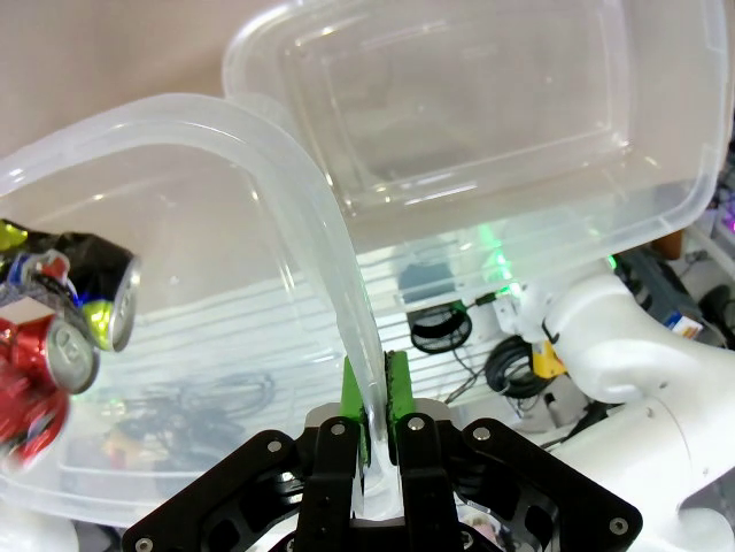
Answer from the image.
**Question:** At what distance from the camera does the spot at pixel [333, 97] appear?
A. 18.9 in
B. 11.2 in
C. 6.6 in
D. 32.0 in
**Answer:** B. 11.2 in

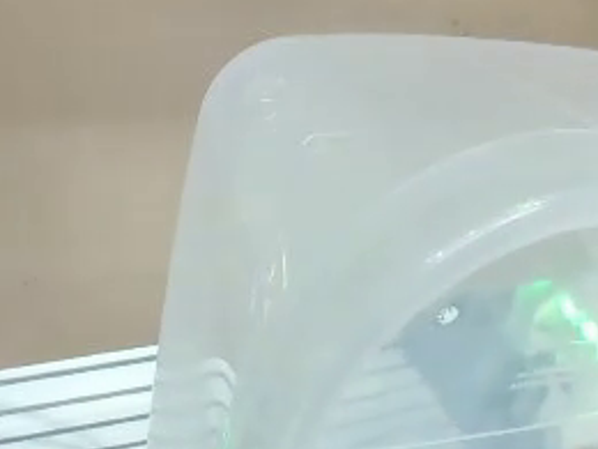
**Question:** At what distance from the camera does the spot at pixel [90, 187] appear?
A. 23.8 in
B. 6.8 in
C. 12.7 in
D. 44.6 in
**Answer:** C. 12.7 in

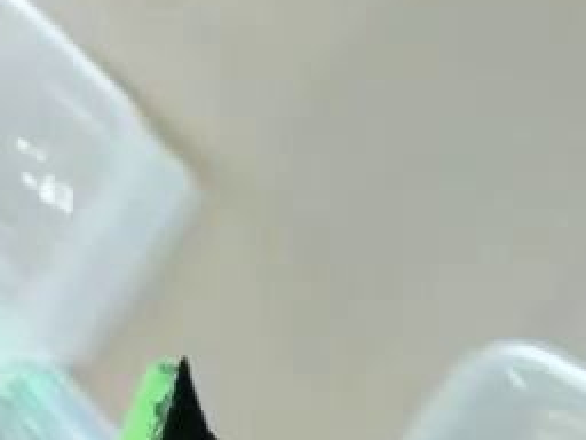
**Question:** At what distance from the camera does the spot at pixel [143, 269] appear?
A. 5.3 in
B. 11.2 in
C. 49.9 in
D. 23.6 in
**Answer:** D. 23.6 in

